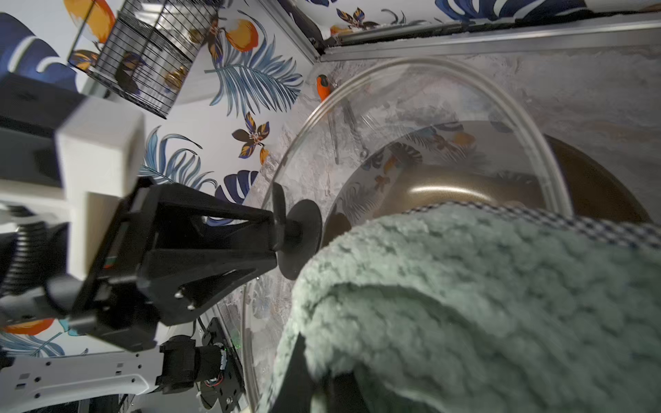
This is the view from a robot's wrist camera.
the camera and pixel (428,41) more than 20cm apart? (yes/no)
Yes.
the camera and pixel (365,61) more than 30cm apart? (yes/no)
Yes.
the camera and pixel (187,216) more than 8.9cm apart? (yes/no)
Yes.
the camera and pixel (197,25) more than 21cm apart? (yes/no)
Yes.
